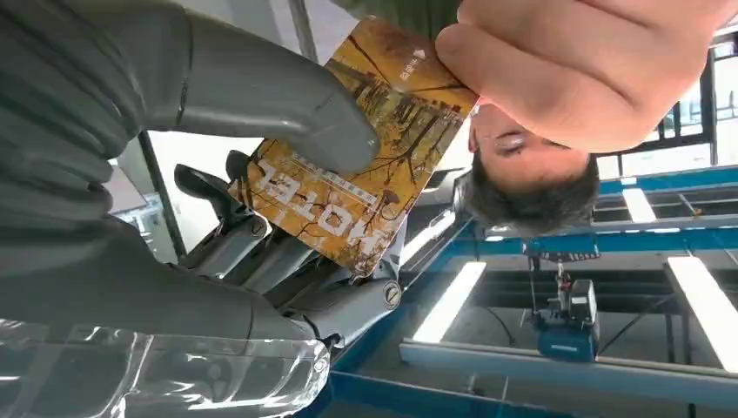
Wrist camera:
### Can you tell me which is farther away, the spot at <390, 154> or the spot at <161, 159>?
The spot at <161, 159>.

### Give me the range from the camera to the spot at <197, 208>. No need to be exact. Spell it out.
Three hundred ten centimetres.

### Please estimate how far the spot at <423, 126> lies from the spot at <163, 218>. No need to be exact. Spell it out.
Three hundred sixty-one centimetres.

### Can you tell how far the spot at <265, 188> is from the camera? No need to be exact. Spell it out.
Twelve centimetres.

### Work out whether the spot at <423, 126> or the spot at <540, 363> is the more distant one.
The spot at <540, 363>.

### How far does the spot at <163, 218> lie from the point of view of this shot? No need to be exact. Spell it out.
Three hundred twenty-five centimetres.

### What's the straight distance from the spot at <540, 363> over to the spot at <390, 154>? No need to be exact. Spell it out.
Two hundred twenty-nine centimetres.

